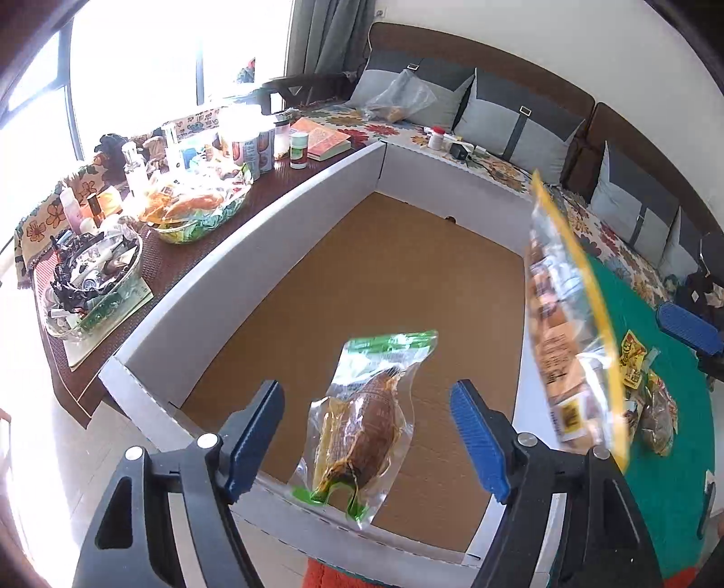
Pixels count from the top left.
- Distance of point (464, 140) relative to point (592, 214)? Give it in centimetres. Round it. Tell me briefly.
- Going straight from point (592, 214) to point (464, 140) covers 70 cm.
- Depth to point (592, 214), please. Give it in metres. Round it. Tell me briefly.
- The distance between the lens and point (592, 214) is 0.93 m.
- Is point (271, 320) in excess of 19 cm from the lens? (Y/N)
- Y
